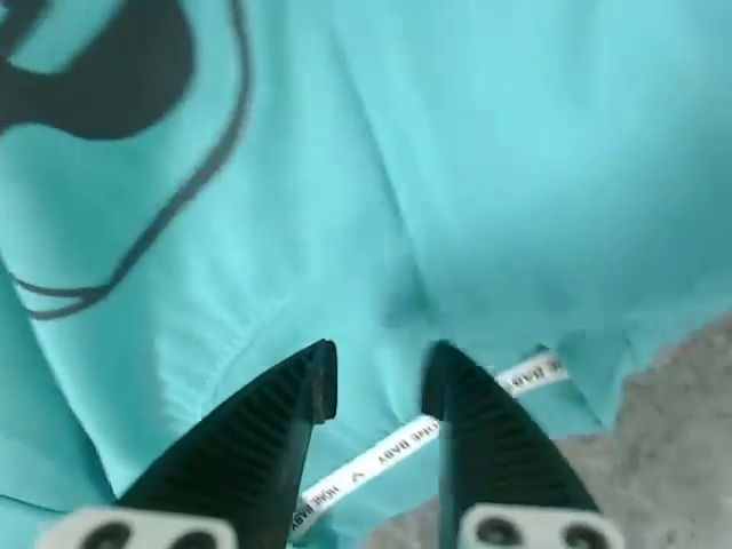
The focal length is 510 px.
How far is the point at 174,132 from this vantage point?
0.441 ft

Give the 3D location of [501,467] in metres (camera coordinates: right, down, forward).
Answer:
(0.022, 0.033, 0.089)

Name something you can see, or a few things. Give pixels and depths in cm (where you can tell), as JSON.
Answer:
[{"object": "teal shirt", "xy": [493, 172]}, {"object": "white label strip", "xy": [532, 372], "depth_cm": 15.4}]

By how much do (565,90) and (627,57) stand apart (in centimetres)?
1.4

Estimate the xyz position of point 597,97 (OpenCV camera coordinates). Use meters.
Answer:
(0.052, -0.041, 0.120)

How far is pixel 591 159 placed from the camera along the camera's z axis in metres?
0.127

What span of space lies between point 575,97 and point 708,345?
8.4 centimetres

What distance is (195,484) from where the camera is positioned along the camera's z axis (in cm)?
8.4

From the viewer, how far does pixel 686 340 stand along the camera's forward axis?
14.8 cm

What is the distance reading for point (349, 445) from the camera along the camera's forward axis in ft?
0.573

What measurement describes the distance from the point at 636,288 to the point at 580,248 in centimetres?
2.0

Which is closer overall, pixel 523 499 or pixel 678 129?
pixel 523 499

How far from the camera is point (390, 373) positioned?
0.157 metres

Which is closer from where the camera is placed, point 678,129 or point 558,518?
point 558,518

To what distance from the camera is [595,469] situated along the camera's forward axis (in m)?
0.173

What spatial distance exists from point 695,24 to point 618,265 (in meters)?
0.058

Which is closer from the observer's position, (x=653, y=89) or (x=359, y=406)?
(x=653, y=89)

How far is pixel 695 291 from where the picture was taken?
140 mm
